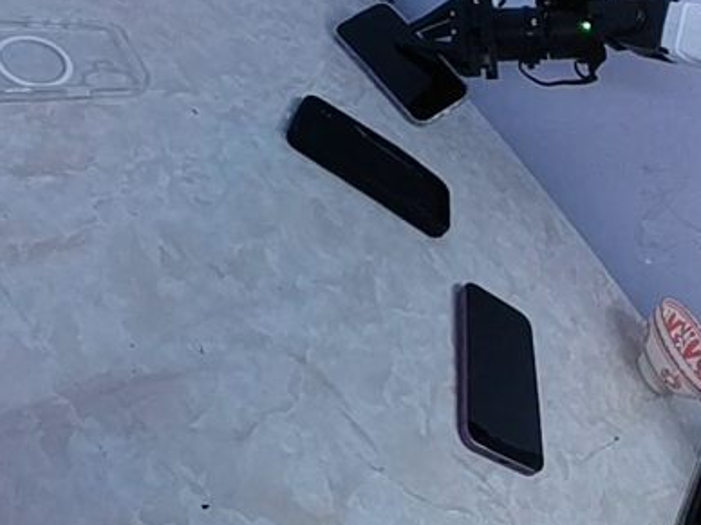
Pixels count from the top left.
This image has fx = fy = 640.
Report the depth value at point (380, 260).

~44.8 cm

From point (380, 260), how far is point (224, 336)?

~15.5 cm

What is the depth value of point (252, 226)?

~39.0 cm

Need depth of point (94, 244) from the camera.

~30.9 cm

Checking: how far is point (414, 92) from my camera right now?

~63.8 cm

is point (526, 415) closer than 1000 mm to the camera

Yep

